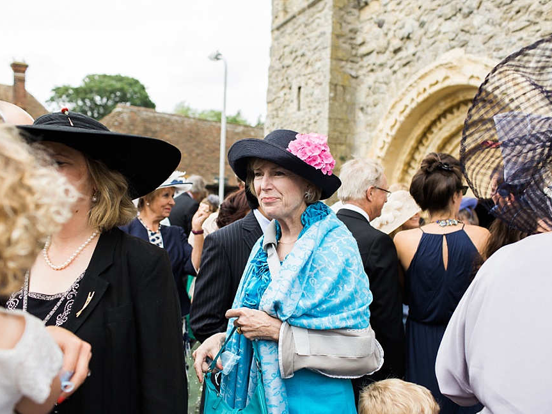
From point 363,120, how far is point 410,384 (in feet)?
21.9

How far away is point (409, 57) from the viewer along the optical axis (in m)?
7.16

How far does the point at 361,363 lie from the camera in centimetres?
199

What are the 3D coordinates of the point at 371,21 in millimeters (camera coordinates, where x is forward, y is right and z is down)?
(7936, 1701, -3286)

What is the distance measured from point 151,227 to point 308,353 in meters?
2.42

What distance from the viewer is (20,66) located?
65.6ft

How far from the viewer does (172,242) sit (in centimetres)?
409

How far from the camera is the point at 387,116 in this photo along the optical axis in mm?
7601

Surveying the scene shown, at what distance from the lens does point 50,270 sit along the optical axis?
1671 mm

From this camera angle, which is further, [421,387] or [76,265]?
[421,387]

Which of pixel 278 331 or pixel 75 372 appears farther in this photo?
pixel 278 331

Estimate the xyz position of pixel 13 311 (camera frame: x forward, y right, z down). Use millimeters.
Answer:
(919, -531, 211)

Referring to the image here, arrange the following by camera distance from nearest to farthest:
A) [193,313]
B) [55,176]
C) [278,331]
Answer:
[55,176] → [278,331] → [193,313]

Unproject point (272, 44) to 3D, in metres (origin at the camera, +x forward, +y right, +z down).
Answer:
(9.90, -0.08, -3.58)

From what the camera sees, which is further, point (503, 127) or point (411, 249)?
point (411, 249)

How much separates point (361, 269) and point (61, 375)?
4.65 ft

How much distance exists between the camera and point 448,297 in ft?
9.51

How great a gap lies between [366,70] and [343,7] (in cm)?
121

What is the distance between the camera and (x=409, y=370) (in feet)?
10.0

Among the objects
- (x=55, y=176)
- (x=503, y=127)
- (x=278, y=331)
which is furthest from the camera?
(x=278, y=331)

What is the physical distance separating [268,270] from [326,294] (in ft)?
1.11

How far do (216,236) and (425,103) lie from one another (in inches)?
219

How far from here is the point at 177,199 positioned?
6.45 metres
